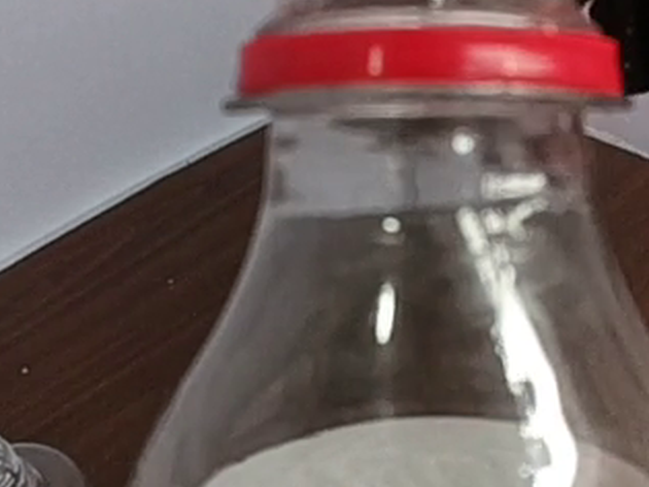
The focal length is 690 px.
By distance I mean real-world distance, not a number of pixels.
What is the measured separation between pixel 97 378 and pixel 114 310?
7.3cm

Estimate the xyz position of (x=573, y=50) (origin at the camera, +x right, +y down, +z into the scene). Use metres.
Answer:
(0.021, -0.016, 0.054)

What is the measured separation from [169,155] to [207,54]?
0.378ft

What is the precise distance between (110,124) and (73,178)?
64 millimetres

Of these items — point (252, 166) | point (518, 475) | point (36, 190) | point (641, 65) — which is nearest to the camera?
point (518, 475)

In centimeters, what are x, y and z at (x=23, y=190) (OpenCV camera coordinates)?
(-28.7, -5.0, 61.9)

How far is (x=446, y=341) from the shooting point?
0.055m

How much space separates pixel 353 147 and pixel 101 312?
531 mm

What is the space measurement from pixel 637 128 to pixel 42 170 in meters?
0.646

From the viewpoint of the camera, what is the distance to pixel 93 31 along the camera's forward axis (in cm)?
61.3

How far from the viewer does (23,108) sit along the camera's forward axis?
58.9cm

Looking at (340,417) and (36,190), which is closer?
(340,417)

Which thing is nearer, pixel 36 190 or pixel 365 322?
pixel 365 322

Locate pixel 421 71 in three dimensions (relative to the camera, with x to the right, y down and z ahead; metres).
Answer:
(0.007, -0.013, 0.052)

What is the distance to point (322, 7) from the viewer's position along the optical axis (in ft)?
0.180

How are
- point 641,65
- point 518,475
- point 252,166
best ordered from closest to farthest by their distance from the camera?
point 518,475 → point 641,65 → point 252,166

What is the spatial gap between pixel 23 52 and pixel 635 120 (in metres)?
0.653

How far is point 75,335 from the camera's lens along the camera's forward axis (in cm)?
53.0

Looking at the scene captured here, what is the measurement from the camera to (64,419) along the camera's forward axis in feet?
1.513

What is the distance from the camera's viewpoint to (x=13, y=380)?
1.617ft

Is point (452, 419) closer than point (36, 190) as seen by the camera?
Yes

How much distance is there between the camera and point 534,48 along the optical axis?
5.3cm

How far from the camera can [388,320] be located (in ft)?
0.186
